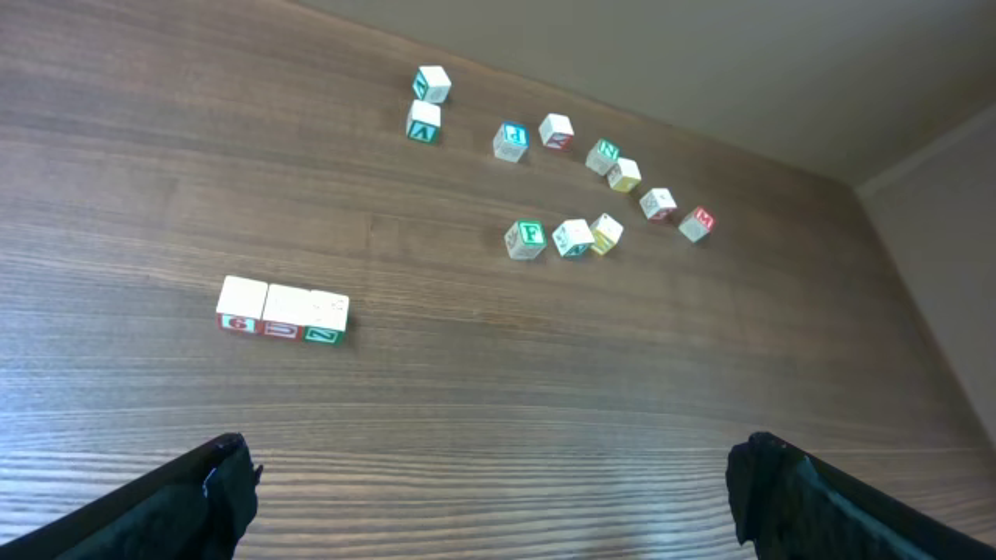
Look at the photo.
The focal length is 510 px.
Along the tool's pointing axis, how far past the tip is the animal cube at (243, 293), in centimetres? Roughly is fine. Format: JSON Answer: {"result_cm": 26}
Does the end effector need a leftward or rightward shift to align with the animal cube at (243, 293)? Format: JSON Answer: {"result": "left"}
